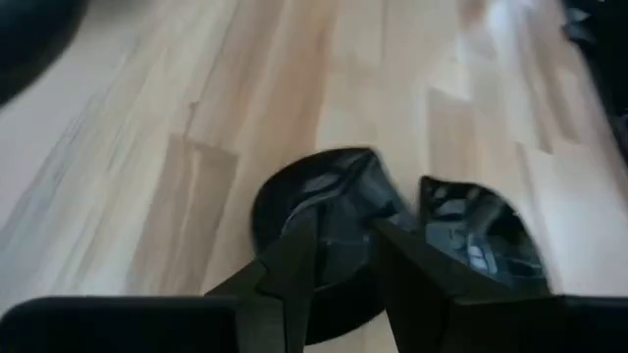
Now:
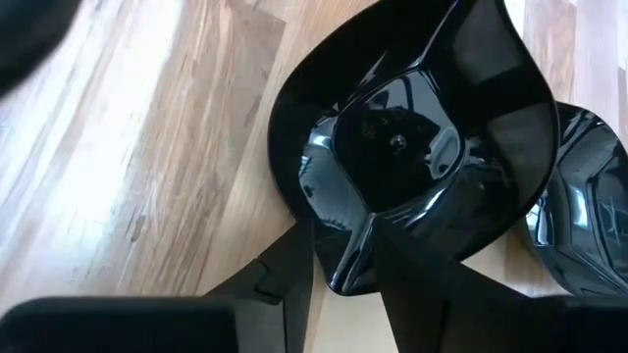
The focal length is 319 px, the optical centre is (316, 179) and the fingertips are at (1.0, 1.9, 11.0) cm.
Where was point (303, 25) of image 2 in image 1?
[252, 155]
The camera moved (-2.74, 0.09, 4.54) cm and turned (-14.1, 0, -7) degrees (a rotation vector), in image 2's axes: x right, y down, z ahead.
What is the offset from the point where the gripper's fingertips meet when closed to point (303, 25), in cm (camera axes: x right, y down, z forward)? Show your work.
Same point in image 1: (252, 155)
Lens distortion: small
Corrected for the turn = (252, 155) rotated by (14.1, 0, 7) degrees = (257, 65)
Shift in x = 257 − 303 = -46 px
Pixels from centre = 257 − 316 = -59 px
Depth = (focal length × move right − pixels from centre × move ahead) ÷ shift = (319 × (-2.74) − (-59) × 4.54) ÷ (-46) = (-874.06 − (-267.86)) ÷ (-46) = -606.2 ÷ (-46) = 13.2 cm
Right of the camera = (x − centre x) × depth ÷ focal length = (303 − 316) × 13.2 ÷ 319 = -0.5 cm
Down from the camera = (y − centre y) × depth ÷ focal length = (25 − 179) × 13.2 ÷ 319 = -6.4 cm
From the fingertips = (right, down, depth) − fingertips = (-0.5, -6.4, 13.2) − (1.0, 1.9, 11.0) = (-1.5, -8.3, 2.2) cm
Would the fingertips close on that exact spot? no
